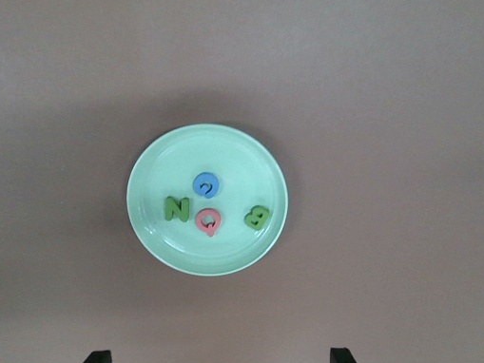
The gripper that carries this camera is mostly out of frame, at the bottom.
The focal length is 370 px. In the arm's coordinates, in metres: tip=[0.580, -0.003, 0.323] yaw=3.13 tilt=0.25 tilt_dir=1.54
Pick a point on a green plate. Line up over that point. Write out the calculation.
Green plate: at (170, 186)
Where the gripper would land: (234, 176)
Offset right in the image ≈ -0.082 m
Offset up in the image ≈ -0.011 m
Image right, in the arm's axes = (cos(yaw), sin(yaw)) = (cos(3.13), sin(3.13)) = (-1.000, 0.012)
Image up, in the arm's axes = (-sin(yaw), cos(yaw)) = (-0.012, -1.000)
Move = offset right × image right + offset up × image up = -0.082 × (-1.000, 0.012) + (-0.011) × (-0.012, -1.000) = (0.082, 0.010) m
Goal = tip + move = (0.580, -0.003) + (0.082, 0.010) = (0.662, 0.007) m
Distance to move = √(0.082² + 0.010²) = 0.083 m
Lined up already (within 0.02 m)? 0.083 ≥ 0.02, so no
